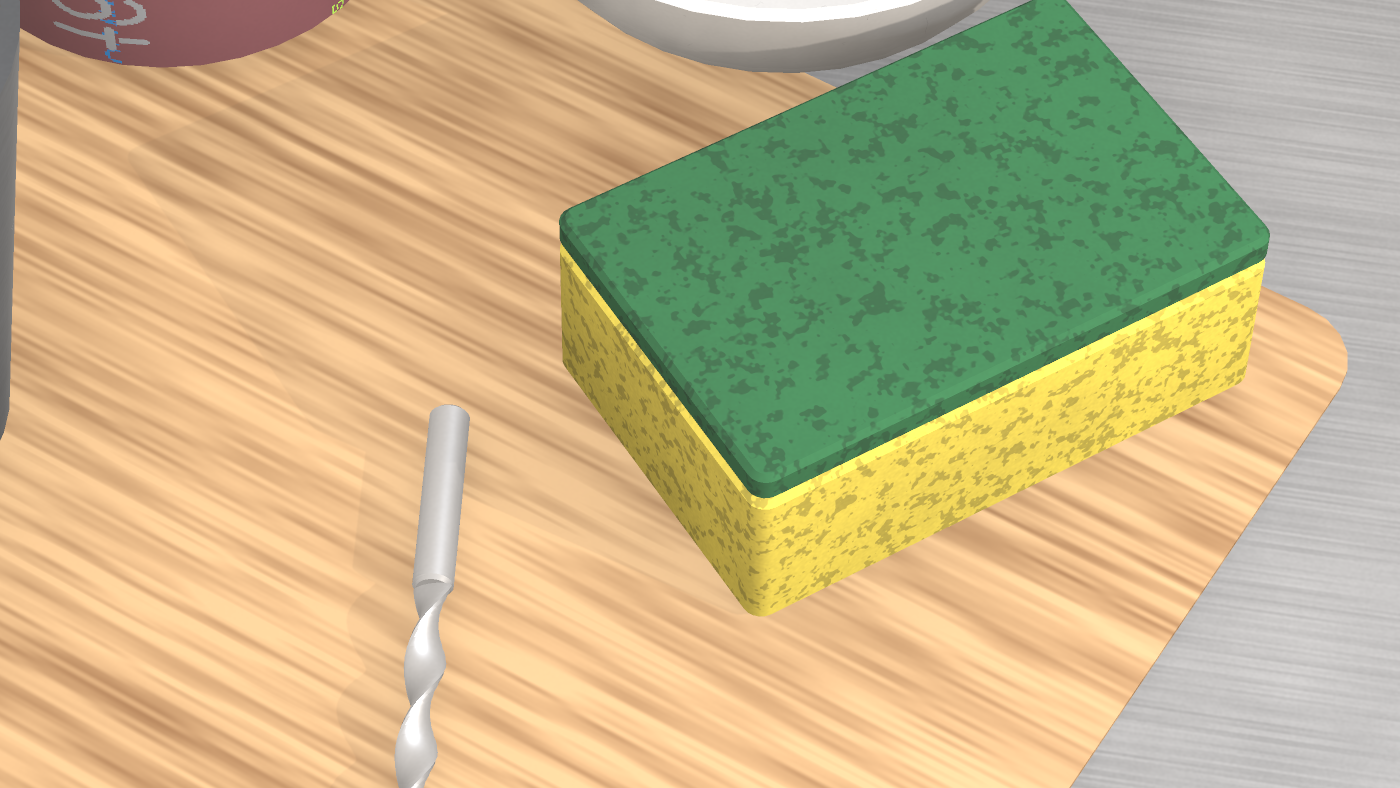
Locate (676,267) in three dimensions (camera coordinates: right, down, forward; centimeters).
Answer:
(-0.4, -2.0, 69.8)

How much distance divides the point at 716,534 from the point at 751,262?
44 mm

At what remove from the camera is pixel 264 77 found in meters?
0.774

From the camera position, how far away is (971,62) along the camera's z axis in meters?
0.726

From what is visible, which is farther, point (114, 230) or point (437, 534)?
point (114, 230)

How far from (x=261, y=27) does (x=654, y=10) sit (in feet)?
0.245

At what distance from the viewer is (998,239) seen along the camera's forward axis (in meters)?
0.702

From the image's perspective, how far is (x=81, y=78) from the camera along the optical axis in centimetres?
77.4

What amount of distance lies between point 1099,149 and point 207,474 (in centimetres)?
15.7

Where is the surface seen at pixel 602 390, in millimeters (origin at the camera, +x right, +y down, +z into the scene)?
(-16, -1, 720)

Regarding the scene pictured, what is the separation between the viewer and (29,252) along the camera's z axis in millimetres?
749

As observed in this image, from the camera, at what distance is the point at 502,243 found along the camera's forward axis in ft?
2.465

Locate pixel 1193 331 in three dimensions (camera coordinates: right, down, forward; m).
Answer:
(0.081, -0.010, 0.711)

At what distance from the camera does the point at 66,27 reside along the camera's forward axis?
30.10 inches

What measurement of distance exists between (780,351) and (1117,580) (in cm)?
7.0

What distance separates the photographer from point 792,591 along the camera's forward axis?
70.0 centimetres

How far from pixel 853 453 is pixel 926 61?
3.17 inches

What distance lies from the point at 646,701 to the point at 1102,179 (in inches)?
4.47

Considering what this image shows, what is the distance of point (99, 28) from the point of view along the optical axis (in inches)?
29.98
